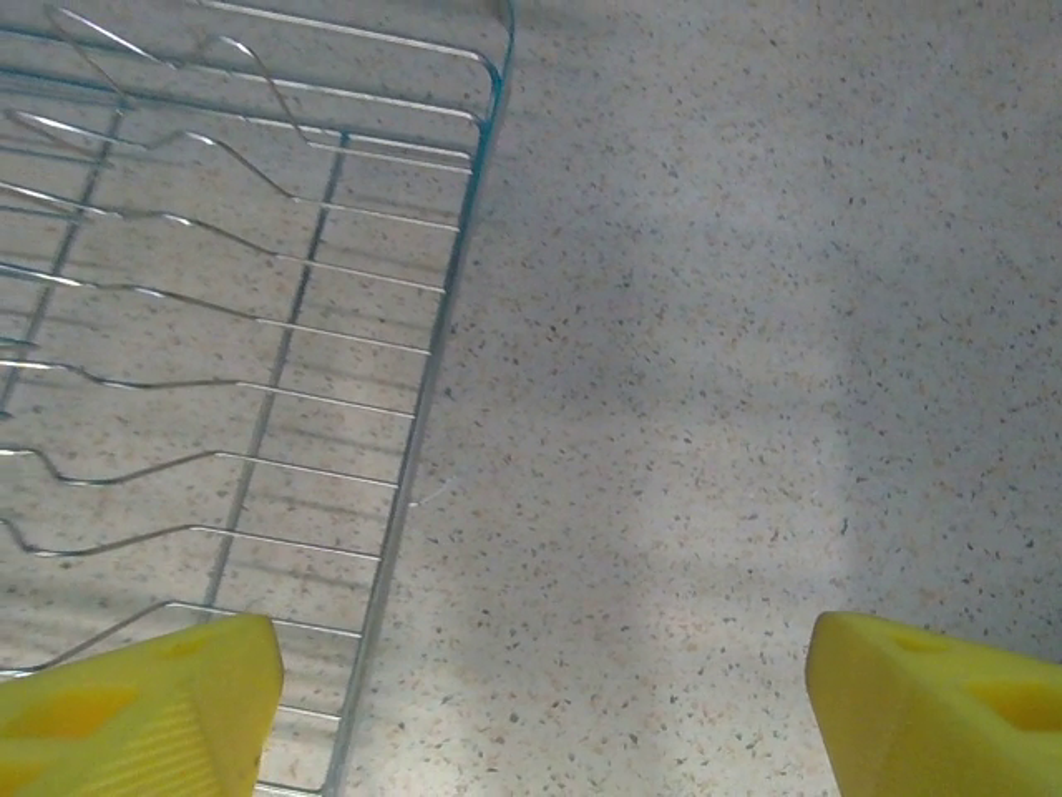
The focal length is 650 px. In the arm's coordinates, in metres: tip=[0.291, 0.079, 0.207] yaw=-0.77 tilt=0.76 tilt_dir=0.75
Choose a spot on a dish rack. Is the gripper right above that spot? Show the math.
Dish rack: pixel (241, 183)
Where the gripper would land: (523, 620)
Error right in the picture ≈ -0.142 m
Error up in the picture ≈ 0.213 m
Picture right, in the arm's axes = (cos(yaw), sin(yaw)) = (cos(-0.77), sin(-0.77)) = (0.718, -0.696)
Picture up, in the arm's axes = (-sin(yaw), cos(yaw)) = (0.696, 0.718)
Move = error right · picture right + error up · picture up = -0.142 · (0.718, -0.696) + 0.213 · (0.696, 0.718) = (0.046, 0.252) m
Target = tip + move = (0.291, 0.079) + (0.046, 0.252) = (0.337, 0.331) m
Distance to move = √(0.046² + 0.252²) = 0.256 m
Lined up (within 0.02 m)? 0.256 ≥ 0.02, so no
